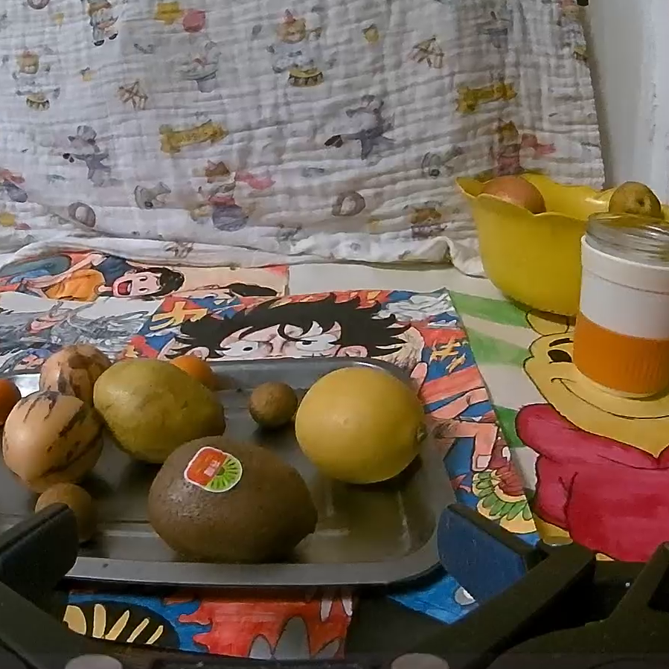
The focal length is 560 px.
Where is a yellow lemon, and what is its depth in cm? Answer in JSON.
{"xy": [359, 423], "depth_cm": 24.3}
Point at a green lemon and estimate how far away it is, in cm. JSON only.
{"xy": [155, 408], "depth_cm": 27.3}
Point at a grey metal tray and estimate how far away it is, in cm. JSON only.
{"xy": [385, 525], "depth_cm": 23.5}
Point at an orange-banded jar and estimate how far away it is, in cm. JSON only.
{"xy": [633, 306], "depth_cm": 28.4}
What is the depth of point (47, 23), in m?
0.527
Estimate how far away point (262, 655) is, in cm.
18.0
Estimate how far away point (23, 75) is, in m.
0.561
